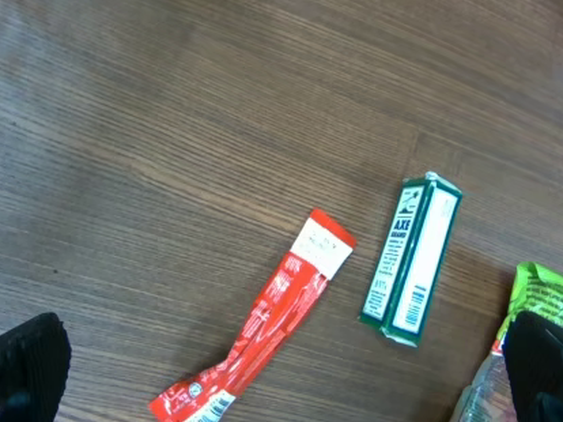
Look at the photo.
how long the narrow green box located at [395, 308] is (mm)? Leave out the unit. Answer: 97
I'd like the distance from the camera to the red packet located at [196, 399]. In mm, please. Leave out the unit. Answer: 238
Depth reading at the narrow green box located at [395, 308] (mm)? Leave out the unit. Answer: 253
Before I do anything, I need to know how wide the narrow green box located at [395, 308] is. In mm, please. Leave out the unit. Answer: 36
